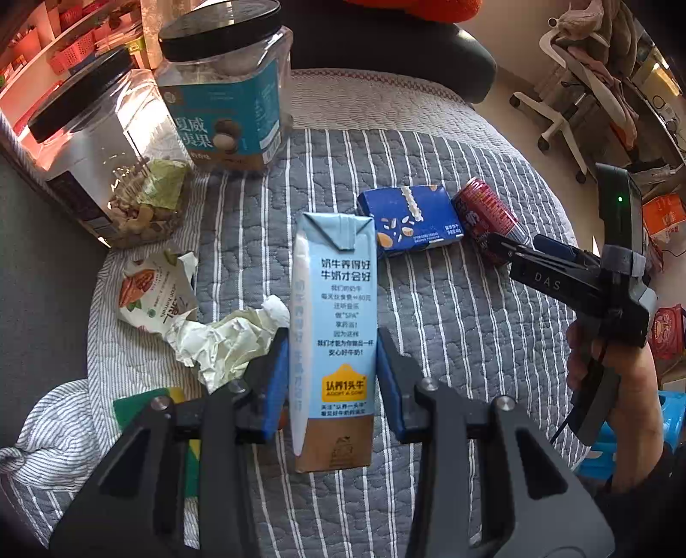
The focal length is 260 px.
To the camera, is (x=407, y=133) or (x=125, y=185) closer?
(x=125, y=185)

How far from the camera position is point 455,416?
0.06 meters

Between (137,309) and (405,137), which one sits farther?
(405,137)

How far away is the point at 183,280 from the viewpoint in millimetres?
174

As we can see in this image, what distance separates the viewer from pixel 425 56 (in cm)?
29.6

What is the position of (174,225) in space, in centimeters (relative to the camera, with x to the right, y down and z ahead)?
(-14.2, -4.0, 20.7)

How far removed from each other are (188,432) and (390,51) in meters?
0.47

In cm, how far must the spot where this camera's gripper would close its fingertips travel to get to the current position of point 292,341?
2.9

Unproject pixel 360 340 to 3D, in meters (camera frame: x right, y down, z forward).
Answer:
(0.012, 0.030, 0.108)

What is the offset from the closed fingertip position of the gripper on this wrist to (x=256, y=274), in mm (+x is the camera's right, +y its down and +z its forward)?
(-62, -31, 81)

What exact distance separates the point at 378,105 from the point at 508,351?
330 mm

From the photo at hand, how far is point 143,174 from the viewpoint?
0.20 m

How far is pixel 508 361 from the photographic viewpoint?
214mm

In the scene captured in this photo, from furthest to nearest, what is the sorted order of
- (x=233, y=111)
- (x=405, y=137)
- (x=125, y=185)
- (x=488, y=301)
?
(x=405, y=137), (x=488, y=301), (x=125, y=185), (x=233, y=111)

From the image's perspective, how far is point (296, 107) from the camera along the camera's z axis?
28.1 centimetres

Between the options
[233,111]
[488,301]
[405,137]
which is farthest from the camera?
[405,137]

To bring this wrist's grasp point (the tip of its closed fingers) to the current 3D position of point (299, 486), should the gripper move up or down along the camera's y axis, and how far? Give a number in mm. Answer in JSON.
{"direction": "down", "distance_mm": 139}

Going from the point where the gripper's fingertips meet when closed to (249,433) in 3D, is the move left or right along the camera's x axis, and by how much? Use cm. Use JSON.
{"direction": "left", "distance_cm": 2.4}

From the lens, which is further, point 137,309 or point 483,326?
point 483,326

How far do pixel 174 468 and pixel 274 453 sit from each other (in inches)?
5.78

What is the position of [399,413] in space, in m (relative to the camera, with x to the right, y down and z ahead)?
(0.021, 0.044, 0.071)

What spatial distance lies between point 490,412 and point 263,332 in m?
0.14

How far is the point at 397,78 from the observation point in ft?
1.07

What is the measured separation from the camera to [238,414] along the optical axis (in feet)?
0.23

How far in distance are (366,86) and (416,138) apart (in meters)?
0.12

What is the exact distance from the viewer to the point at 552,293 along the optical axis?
0.453 feet

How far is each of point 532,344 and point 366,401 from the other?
0.809 ft
